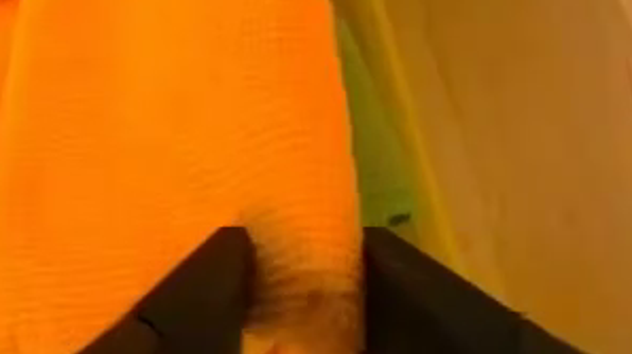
Seen from the camera, the point at column 234, row 26 lies at a depth of 127 mm.
As for the point at column 5, row 327 and the point at column 510, row 198, the farther away is the point at column 510, row 198.
The point at column 408, row 147 has a depth from the camera of 182 mm.
